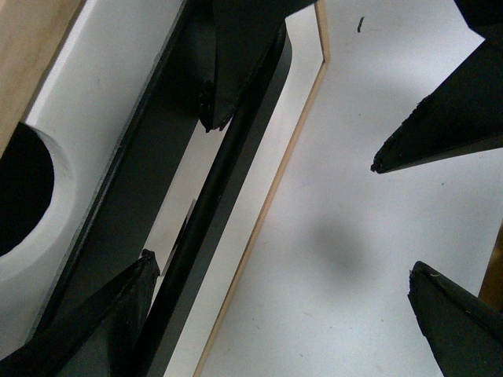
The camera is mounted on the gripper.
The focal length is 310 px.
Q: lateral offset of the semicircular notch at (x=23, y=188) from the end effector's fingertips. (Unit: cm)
Left 7.5 cm
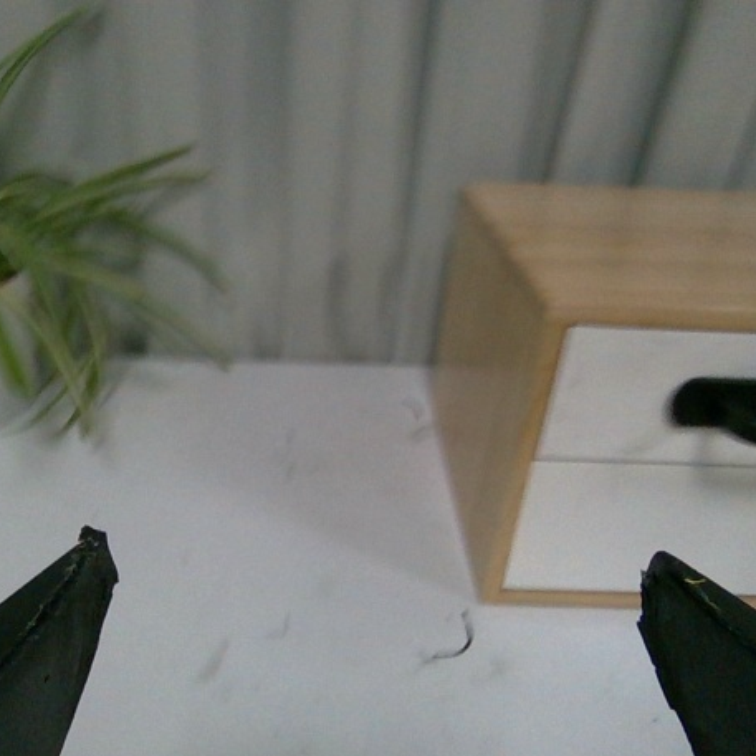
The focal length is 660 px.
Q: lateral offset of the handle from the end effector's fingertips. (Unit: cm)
Right 21.3 cm
